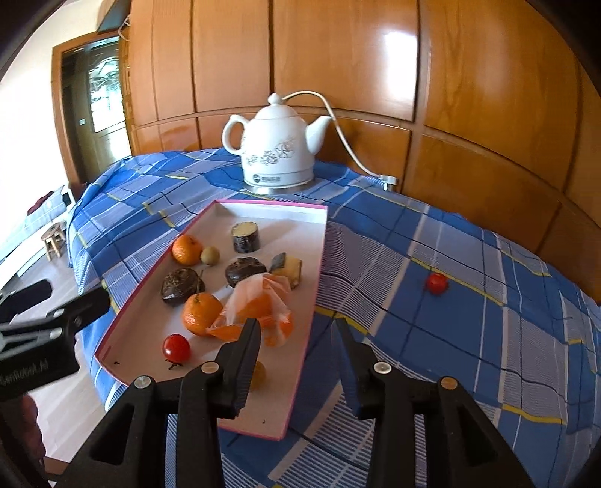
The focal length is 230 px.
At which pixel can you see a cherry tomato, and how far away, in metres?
[175,347], 0.168 metres

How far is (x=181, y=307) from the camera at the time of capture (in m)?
0.227

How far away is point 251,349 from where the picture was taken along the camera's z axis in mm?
94

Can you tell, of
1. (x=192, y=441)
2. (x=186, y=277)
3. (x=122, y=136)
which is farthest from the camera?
(x=122, y=136)

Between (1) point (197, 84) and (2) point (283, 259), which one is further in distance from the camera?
(1) point (197, 84)

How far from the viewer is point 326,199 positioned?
41.0cm

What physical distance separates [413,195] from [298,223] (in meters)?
0.310

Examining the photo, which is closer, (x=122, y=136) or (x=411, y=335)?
(x=411, y=335)

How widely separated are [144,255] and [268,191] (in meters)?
0.259

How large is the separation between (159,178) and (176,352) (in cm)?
60.4

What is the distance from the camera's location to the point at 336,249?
30.0cm

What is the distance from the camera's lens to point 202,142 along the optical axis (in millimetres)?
774

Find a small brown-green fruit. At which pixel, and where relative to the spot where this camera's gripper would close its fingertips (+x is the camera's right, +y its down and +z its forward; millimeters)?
[260,375], offset (-29, 55, 39)

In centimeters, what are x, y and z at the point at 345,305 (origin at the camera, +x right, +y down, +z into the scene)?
(4.9, 4.3, 22.5)

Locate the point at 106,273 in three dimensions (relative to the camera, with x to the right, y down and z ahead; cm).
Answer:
(-28.8, 1.8, 26.5)

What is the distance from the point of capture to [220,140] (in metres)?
0.715

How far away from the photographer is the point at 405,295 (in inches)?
9.84

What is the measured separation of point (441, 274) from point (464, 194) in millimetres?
285

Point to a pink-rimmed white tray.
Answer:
(316,262)

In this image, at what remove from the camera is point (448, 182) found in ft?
1.308

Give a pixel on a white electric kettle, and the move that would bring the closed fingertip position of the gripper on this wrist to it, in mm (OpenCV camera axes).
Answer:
(278,150), offset (-32, -237, 251)
